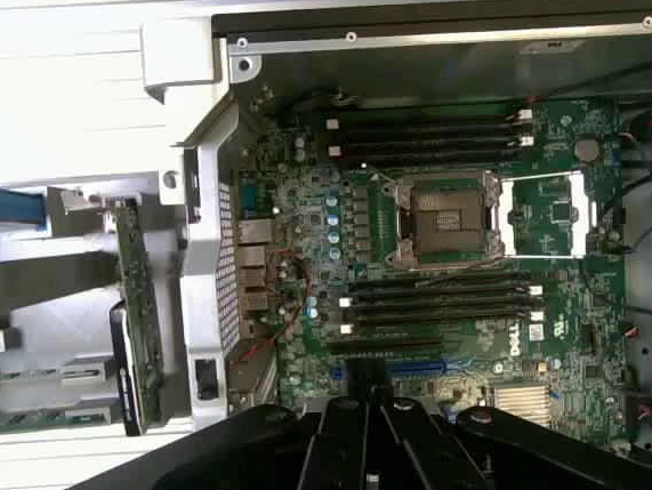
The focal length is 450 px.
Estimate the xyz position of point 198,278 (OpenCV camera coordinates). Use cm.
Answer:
(-5.9, 1.5, 20.9)

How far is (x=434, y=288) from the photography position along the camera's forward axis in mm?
360

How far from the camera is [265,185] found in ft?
1.173

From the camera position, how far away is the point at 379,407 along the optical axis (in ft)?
0.382

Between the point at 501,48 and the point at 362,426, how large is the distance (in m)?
0.213

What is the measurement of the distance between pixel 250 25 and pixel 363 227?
7.22 inches

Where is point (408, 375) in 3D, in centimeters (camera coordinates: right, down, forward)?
(6.7, 10.6, 36.3)

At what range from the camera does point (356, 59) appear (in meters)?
0.229

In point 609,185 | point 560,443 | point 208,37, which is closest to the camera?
point 560,443

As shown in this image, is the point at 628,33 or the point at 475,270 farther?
the point at 475,270

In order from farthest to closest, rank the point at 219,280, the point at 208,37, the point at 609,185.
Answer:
the point at 609,185 > the point at 219,280 > the point at 208,37

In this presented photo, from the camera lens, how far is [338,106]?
34.2cm

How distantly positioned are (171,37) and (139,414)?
240 mm

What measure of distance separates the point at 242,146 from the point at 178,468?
22.4cm

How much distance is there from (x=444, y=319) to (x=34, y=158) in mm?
364

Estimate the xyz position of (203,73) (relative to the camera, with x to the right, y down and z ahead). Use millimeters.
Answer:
(-56, -79, 206)

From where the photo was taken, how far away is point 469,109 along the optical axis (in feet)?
1.155

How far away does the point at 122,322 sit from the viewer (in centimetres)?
30.1

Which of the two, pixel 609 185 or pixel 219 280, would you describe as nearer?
pixel 219 280

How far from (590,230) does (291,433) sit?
0.949ft

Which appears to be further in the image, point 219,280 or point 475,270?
point 475,270

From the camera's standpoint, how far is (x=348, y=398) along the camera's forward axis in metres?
0.116

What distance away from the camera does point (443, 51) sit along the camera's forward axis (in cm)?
22.5
